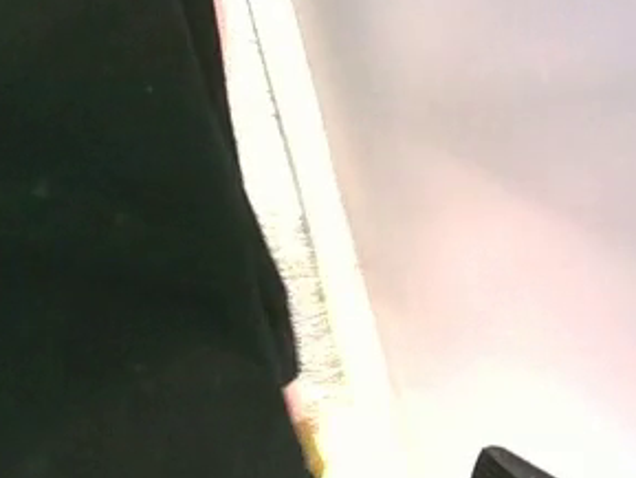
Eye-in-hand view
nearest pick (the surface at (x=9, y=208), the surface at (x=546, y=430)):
the surface at (x=9, y=208)
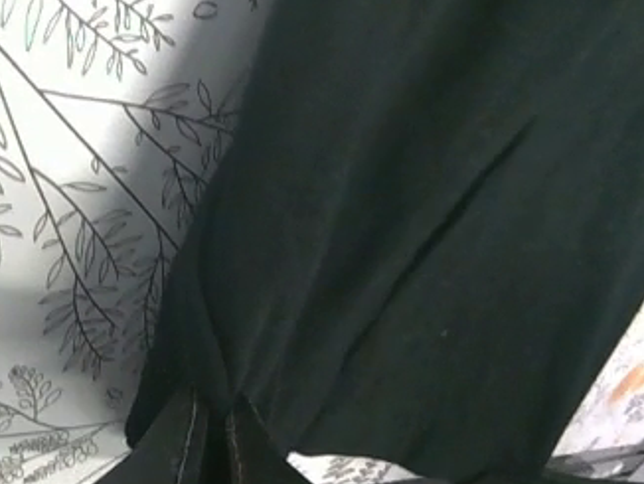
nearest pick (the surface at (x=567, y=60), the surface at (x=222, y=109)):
the surface at (x=222, y=109)
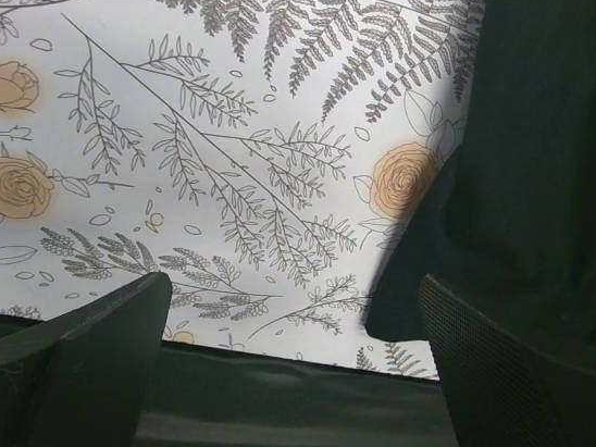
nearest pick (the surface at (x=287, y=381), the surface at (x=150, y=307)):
the surface at (x=150, y=307)
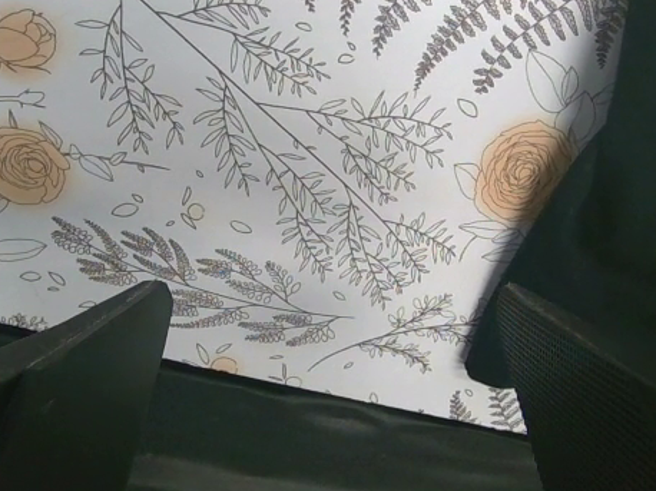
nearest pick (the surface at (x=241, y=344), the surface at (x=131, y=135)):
the surface at (x=131, y=135)
